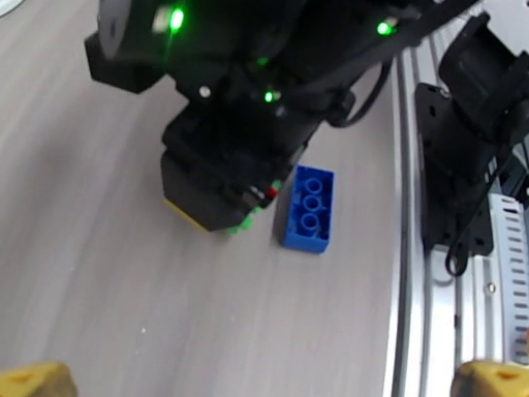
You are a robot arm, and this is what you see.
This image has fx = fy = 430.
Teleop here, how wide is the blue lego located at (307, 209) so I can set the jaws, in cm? 3.3 cm.
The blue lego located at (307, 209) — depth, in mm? 318 mm.
